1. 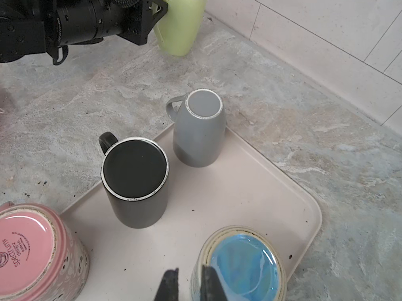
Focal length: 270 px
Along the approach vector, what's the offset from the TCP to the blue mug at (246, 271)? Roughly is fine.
104 millimetres along the approach axis.
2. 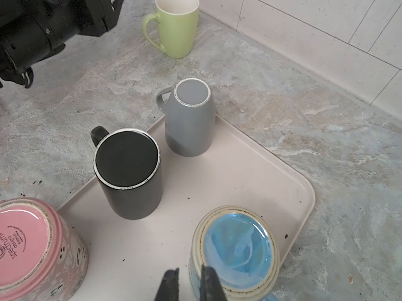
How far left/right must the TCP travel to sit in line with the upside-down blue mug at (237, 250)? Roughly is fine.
My estimate is 48 millimetres to the right.
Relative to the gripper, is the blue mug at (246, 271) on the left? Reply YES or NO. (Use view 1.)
NO
